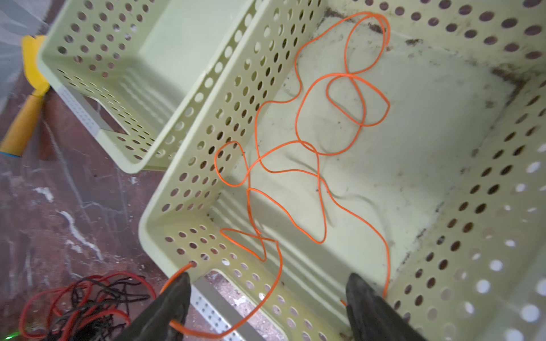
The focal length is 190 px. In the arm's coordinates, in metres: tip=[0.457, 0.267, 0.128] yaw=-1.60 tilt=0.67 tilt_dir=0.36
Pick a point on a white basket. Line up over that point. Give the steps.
White basket: pixel (404, 179)
Spot straight below the gripper: (294, 239)
Error right in the picture ≈ 0.104 m
Error up in the picture ≈ 0.055 m
Picture right, in the arm's axes = (cos(yaw), sin(yaw)) = (cos(-1.60), sin(-1.60)) = (-0.029, -1.000)
Picture up, in the arm's axes = (-sin(yaw), cos(yaw)) = (1.000, -0.029)
Move = error right × picture right + error up × picture up = 0.104 × (-0.029, -1.000) + 0.055 × (1.000, -0.029) = (0.052, -0.106) m
Goal = tip + move = (0.457, 0.267) + (0.052, -0.106) = (0.509, 0.161) m
Distance to move = √(0.052² + (-0.106)²) = 0.118 m
Lined up to begin with (within 0.02 m)? 0.118 ≥ 0.02, so no
